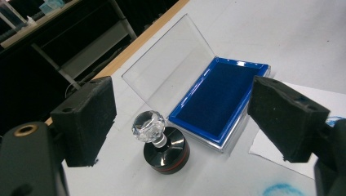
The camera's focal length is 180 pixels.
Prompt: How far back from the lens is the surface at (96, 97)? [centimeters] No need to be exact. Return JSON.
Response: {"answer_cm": 8}

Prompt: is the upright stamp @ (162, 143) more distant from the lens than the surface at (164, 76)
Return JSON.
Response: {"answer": false}

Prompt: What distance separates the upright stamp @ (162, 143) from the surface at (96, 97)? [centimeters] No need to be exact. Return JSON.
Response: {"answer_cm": 13}

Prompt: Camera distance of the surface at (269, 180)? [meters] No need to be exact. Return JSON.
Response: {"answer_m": 0.17}

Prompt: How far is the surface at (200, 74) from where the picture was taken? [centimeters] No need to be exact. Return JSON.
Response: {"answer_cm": 28}

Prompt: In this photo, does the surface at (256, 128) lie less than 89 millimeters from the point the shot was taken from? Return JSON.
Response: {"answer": false}

